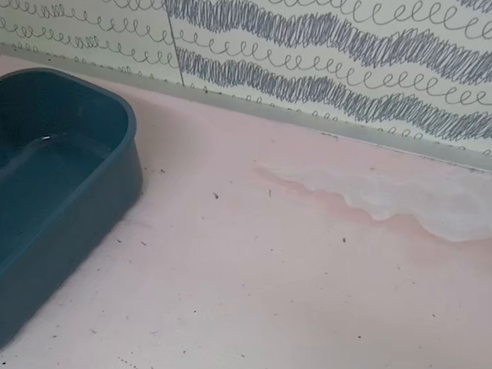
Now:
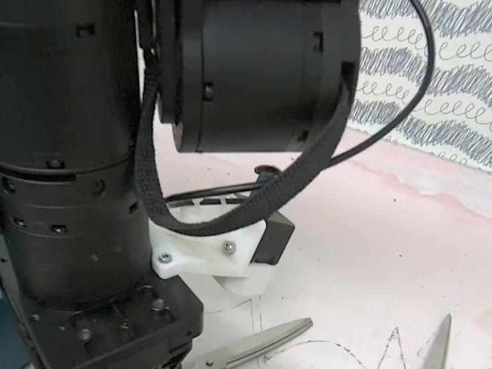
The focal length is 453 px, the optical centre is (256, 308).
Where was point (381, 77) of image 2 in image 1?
[305, 49]
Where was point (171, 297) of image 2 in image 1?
moved
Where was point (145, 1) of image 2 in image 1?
out of view
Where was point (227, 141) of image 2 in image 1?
moved
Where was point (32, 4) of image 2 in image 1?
out of view
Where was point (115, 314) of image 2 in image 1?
moved
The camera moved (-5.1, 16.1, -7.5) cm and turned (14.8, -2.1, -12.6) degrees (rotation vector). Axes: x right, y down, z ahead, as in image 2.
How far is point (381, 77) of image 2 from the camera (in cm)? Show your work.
Same point in image 1: (305, 49)
Lens distortion: small, but non-square pixels can throw off triangulation
Depth ≈ 53.3 cm
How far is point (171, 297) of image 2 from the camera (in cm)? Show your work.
Same point in image 1: it moved, so can't triangulate
Depth ≈ 19.7 cm
